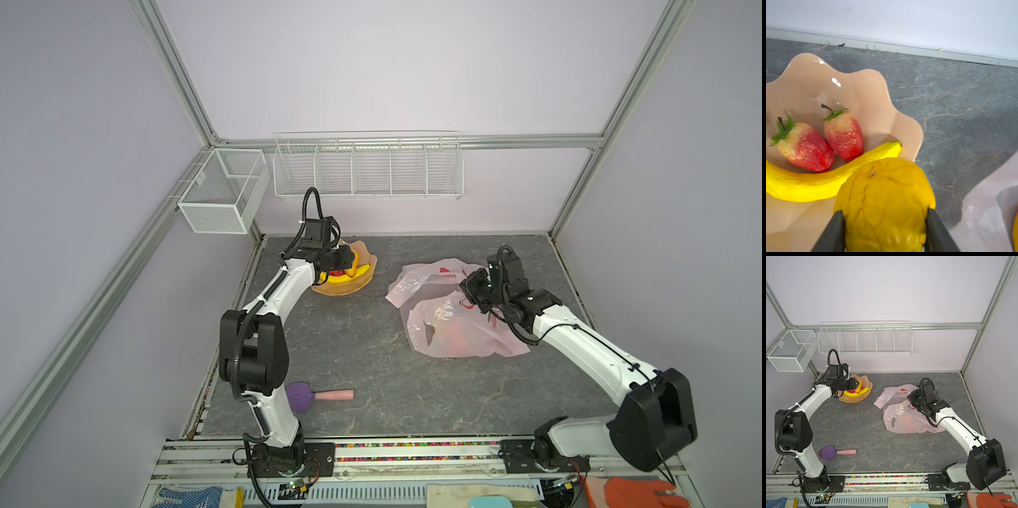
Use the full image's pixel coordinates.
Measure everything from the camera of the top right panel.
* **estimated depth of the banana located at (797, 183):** 18.8 cm
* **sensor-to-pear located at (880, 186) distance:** 8.8 cm
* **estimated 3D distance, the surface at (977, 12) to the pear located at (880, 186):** 37.5 cm
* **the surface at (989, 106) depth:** 38.2 cm
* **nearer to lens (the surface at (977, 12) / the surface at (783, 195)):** the surface at (783, 195)
